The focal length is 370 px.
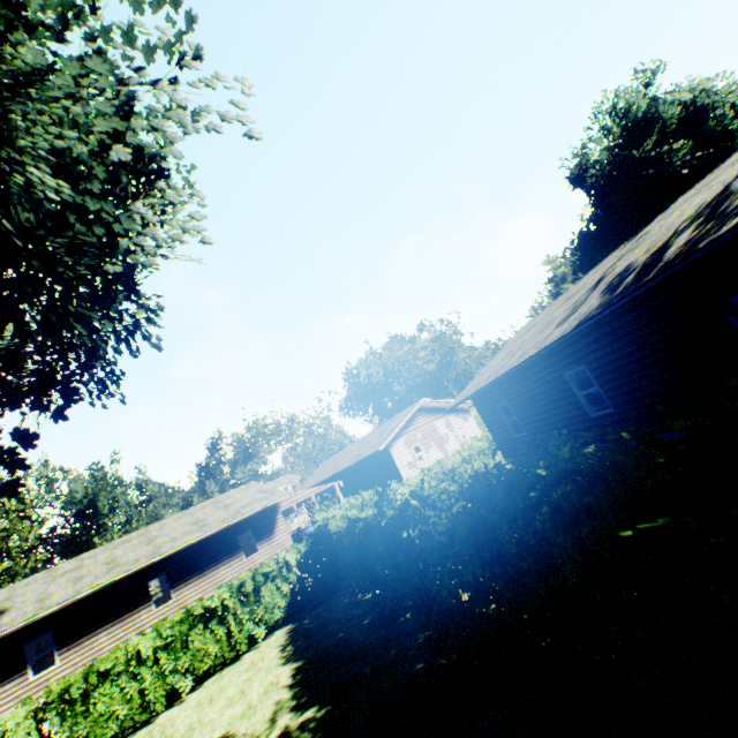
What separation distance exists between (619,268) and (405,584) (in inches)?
399

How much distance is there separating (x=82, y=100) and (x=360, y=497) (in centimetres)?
1213

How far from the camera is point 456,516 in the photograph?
494 cm

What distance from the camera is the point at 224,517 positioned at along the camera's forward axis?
909 inches

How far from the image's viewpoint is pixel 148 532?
79.0ft

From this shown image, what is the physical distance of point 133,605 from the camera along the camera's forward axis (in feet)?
63.6

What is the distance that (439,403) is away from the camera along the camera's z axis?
3309cm

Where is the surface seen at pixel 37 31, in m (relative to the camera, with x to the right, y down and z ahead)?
(-6.66, -6.77, 7.41)

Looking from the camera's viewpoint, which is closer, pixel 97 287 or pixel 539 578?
pixel 539 578

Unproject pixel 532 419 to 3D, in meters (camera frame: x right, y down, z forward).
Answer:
(6.50, 2.00, 14.70)

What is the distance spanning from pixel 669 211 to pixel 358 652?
1510cm

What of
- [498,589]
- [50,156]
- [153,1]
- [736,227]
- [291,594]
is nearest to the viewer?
[498,589]

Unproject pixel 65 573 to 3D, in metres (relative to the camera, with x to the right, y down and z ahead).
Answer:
(-17.03, 11.48, 20.69)

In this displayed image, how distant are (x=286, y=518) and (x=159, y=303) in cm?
6854

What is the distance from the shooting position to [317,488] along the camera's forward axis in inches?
1060

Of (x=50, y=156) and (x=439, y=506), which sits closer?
(x=439, y=506)

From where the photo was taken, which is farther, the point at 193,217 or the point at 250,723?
the point at 193,217

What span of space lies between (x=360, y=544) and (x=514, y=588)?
22.0 feet

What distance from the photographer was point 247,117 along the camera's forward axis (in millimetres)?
9758

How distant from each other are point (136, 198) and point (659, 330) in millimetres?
14770

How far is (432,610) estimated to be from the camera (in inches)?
278

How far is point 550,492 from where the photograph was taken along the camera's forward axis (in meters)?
3.05

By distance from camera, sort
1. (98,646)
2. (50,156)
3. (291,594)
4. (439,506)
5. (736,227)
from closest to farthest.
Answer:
(439,506)
(736,227)
(50,156)
(291,594)
(98,646)
